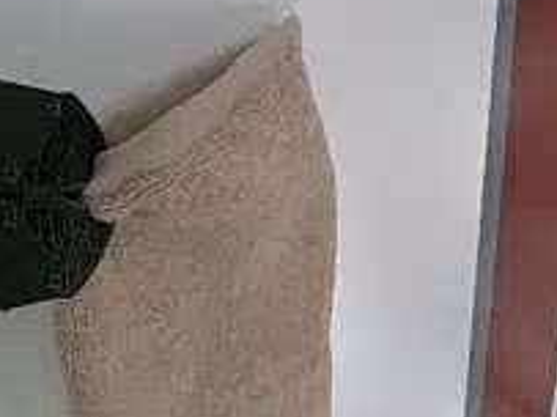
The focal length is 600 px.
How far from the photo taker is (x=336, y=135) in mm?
345

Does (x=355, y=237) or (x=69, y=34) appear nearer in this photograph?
(x=69, y=34)

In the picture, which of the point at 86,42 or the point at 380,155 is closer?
the point at 86,42

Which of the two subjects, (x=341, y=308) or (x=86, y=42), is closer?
(x=86, y=42)

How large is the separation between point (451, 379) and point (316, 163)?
29.8 centimetres

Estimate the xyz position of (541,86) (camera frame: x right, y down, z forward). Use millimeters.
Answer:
(1035, -481, 2262)

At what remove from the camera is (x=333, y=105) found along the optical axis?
0.338 metres

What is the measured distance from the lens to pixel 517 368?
2844 mm

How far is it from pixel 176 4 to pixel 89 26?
0.041 meters

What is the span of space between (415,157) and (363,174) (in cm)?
5.1

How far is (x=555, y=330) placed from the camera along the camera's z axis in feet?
10.175

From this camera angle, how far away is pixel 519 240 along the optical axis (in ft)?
8.141

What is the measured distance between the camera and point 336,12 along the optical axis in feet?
1.050

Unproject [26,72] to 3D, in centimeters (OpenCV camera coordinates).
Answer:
(-9.4, -5.1, 22.7)

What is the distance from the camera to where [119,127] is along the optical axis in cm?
25.8

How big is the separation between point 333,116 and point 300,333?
0.432 ft

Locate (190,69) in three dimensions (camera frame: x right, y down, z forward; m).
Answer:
(-0.040, -0.063, 0.273)

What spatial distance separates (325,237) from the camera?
35.1cm

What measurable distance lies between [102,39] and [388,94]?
0.187 meters

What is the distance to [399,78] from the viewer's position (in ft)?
1.212

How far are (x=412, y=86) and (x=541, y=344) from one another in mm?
3012
